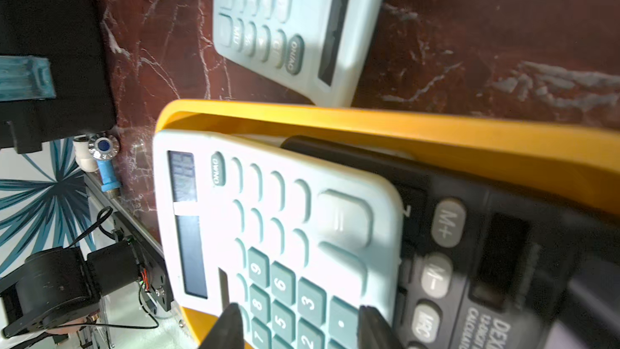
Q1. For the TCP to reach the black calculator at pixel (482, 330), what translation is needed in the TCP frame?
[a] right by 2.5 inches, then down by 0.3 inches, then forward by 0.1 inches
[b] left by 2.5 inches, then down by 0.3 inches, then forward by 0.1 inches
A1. a

